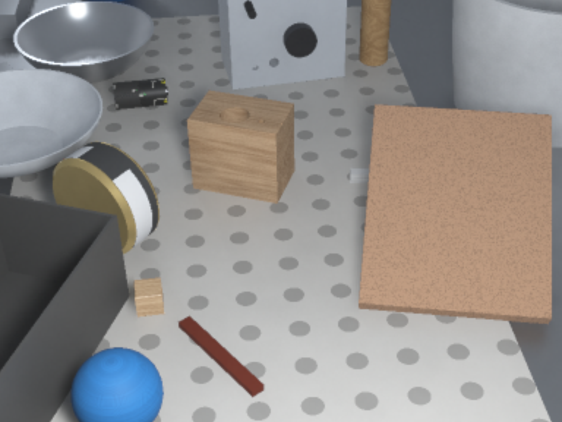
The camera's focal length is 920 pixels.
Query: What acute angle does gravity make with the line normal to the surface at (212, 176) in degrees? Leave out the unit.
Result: 90
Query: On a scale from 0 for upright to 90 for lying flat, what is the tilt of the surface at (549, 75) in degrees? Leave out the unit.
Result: 5
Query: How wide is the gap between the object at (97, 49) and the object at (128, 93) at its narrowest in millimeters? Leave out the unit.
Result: 16
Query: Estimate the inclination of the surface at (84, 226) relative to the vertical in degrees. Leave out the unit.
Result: 0
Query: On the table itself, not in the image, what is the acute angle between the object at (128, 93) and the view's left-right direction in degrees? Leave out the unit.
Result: 10
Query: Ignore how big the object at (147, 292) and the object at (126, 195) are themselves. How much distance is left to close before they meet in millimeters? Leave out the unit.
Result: 35
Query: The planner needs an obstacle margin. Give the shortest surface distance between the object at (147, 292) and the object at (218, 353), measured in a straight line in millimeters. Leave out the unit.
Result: 17
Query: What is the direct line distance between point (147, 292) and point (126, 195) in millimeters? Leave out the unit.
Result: 72
